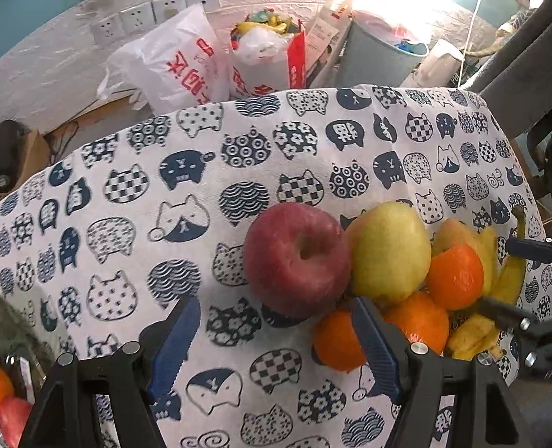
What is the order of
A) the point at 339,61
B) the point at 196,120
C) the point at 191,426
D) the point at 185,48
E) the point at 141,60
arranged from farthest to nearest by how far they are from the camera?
the point at 339,61 > the point at 185,48 > the point at 141,60 > the point at 196,120 > the point at 191,426

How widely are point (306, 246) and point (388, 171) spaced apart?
0.455 feet

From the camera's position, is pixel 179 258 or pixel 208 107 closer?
pixel 179 258

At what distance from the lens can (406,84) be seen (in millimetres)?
799

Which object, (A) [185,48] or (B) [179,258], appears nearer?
(B) [179,258]

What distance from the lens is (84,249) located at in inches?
5.96

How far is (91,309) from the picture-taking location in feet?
0.459

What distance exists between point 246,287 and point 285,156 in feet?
0.368

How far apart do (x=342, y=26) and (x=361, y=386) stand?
0.752m

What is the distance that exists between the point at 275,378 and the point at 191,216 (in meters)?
0.141

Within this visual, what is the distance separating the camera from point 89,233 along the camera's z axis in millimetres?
156

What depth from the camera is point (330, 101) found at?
0.222 metres

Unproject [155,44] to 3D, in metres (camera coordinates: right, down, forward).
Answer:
(-0.266, -0.404, 0.402)

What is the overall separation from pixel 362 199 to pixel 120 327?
22.8 cm

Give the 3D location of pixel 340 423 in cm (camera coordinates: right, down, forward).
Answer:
(5.4, 16.3, 15.2)

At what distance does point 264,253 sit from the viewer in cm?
13.4

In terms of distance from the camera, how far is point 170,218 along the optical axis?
0.182m

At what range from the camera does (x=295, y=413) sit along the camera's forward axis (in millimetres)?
154

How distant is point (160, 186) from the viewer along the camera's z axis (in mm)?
186

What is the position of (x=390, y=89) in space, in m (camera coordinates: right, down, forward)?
(0.128, -0.152, 0.230)

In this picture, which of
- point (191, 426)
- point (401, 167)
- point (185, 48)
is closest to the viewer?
point (191, 426)

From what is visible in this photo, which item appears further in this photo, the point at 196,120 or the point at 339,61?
the point at 339,61

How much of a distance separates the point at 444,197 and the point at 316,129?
164 millimetres
